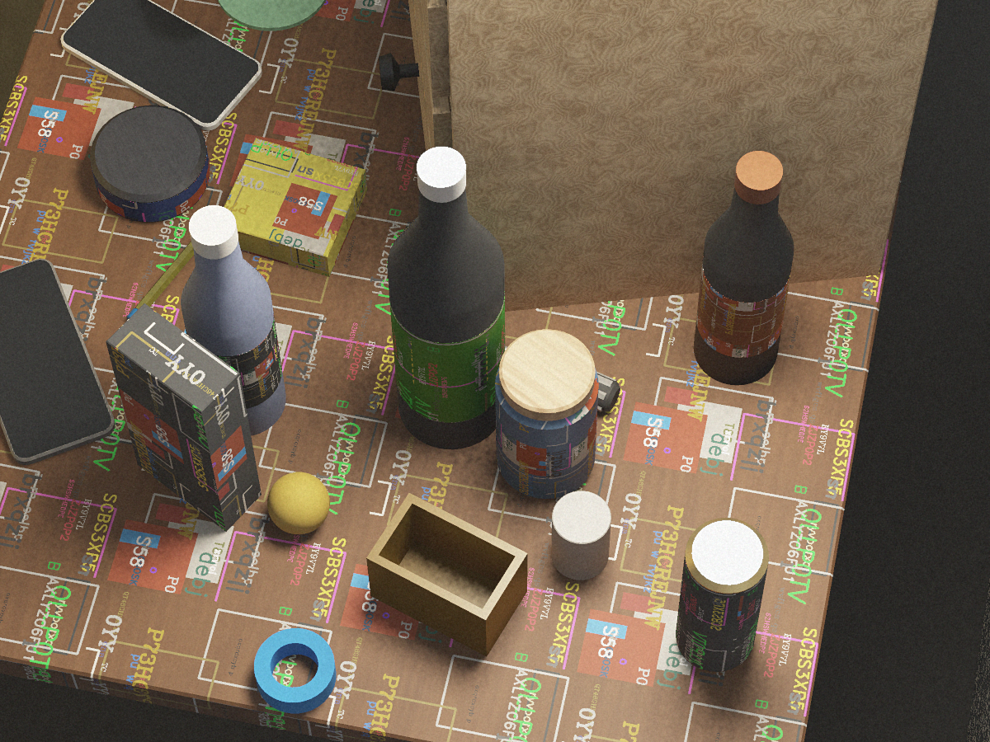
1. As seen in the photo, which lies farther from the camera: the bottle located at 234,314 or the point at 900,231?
the point at 900,231
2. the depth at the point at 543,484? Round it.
1.9 m
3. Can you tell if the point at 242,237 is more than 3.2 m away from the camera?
no
